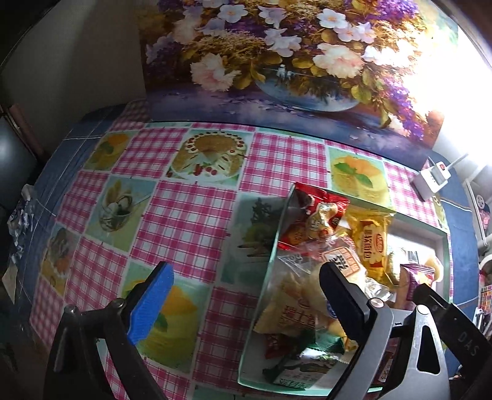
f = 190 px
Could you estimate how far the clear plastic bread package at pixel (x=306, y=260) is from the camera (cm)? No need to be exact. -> 17
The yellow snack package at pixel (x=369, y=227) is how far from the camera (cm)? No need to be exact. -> 17
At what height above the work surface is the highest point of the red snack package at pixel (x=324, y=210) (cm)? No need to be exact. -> 5
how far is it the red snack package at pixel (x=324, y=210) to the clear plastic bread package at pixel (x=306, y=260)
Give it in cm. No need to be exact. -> 5
